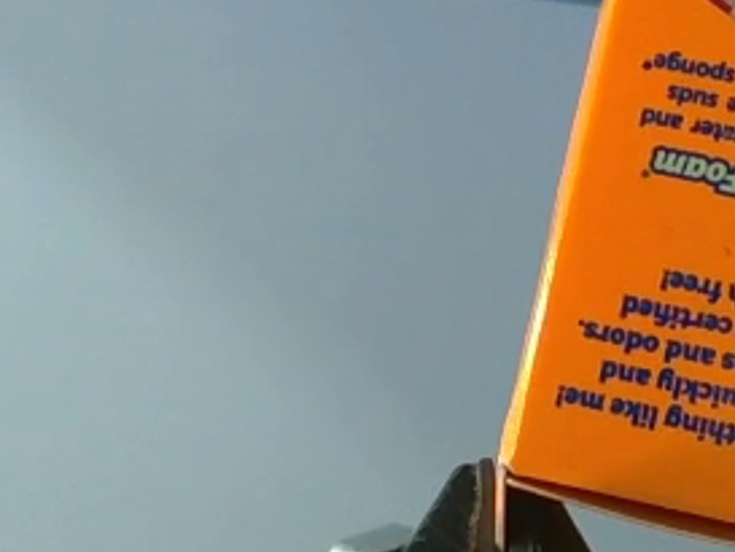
depth from camera for the point at 144,418
Answer in cm. A rough figure will do. Tell me briefly. The camera is separated from the point at 144,418 by 75 centimetres.
depth from camera for the point at 240,354
Answer in cm. A rough figure will do. Tell me briefly. The camera is separated from the point at 240,354 by 73 centimetres.
depth from camera for the point at 418,160
Answer in cm. A rough figure will do. Tell me briefly. The camera is separated from the point at 418,160 by 71 centimetres.
depth from camera for the point at 499,173
Answer in cm. A rough figure will do. Tell me briefly. The camera is separated from the point at 499,173 by 70 centimetres.
depth from camera for the point at 464,512
Answer in cm. A rough figure will do. Tell me briefly. The camera is separated from the point at 464,512 by 12 centimetres.
depth from camera for the point at 332,6
Answer in cm. A rough figure will do. Tell me briefly. The camera is separated from the point at 332,6 by 69 centimetres.
Based on this photo, what's the distance between the point at 499,173 and the point at 240,354, in cm? A rough figure will do. Tell me briefly. As the crow flies, the point at 499,173 to the point at 240,354 is 21 centimetres.
